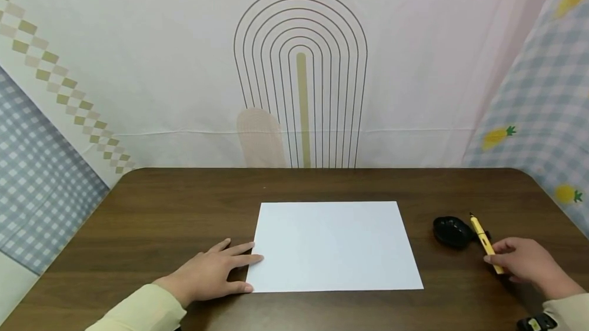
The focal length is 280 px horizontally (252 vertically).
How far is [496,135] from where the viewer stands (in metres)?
0.61

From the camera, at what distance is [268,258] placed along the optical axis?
0.52 meters

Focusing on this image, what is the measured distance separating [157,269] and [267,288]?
8.02 inches

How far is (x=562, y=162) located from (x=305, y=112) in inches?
23.67

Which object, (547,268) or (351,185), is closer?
(547,268)

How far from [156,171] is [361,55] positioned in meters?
0.58

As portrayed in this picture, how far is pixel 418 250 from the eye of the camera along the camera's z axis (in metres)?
0.51

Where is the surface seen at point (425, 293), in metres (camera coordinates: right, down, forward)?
(0.214, 0.232, 0.440)

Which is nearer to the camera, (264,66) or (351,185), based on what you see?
(264,66)

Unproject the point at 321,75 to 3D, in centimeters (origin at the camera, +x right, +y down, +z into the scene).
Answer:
(5.3, -19.3, 54.0)

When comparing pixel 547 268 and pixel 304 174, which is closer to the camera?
pixel 547 268

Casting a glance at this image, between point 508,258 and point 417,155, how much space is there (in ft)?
1.07

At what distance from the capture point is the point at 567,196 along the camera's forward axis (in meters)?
0.57

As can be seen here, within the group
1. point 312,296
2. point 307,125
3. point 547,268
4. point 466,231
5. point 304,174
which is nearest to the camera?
point 547,268

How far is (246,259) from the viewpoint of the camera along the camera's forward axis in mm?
488

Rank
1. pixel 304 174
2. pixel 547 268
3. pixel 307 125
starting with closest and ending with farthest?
pixel 547 268, pixel 307 125, pixel 304 174

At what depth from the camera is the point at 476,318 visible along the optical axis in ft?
1.32

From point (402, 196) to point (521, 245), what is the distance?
0.24 m

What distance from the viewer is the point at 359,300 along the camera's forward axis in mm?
445

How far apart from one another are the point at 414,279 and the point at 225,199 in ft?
1.39

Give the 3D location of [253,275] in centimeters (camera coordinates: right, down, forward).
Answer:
(-6.9, 21.0, 49.3)

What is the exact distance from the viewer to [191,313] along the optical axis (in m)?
0.46

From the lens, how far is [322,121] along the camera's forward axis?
2.033ft
